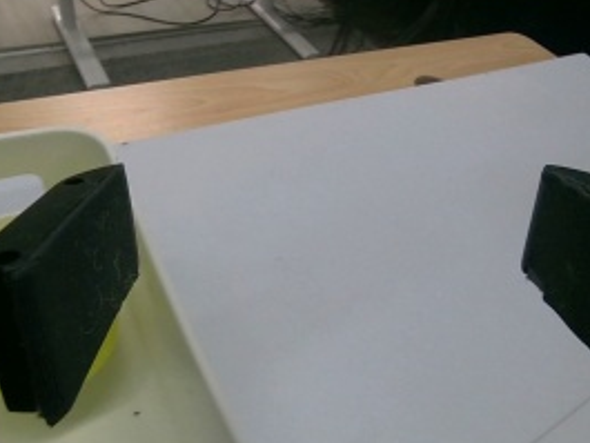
Q: If I'm looking through this camera, how far away is the spot at pixel (361, 212)? I need it in centimeters.
A: Approximately 34.4 cm
Q: How far away from the viewer does the spot at pixel (266, 417) sit? I need it in centimeters.
A: Approximately 23.2 cm
Q: Could you work out the distance between the spot at pixel (417, 263) and the spot at pixel (10, 281)? I need it in centimeters.
A: Approximately 28.6 cm
Q: depth from camera for the spot at pixel (544, 10)
I need it in centimeters.
A: Approximately 135.6 cm
Q: Which of the spot at pixel (310, 152) and the spot at pixel (417, 263) is at the greater distance from the camera?
A: The spot at pixel (310, 152)
Q: Which is closer: the spot at pixel (116, 119), the spot at pixel (10, 281)?
A: The spot at pixel (10, 281)
